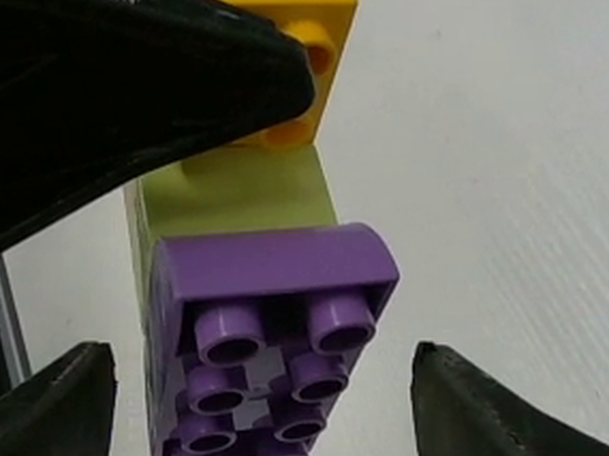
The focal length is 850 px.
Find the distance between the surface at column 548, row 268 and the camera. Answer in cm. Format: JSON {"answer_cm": 34.3}
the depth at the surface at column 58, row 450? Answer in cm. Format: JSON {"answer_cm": 11.0}
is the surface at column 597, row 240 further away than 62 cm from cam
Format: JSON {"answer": false}
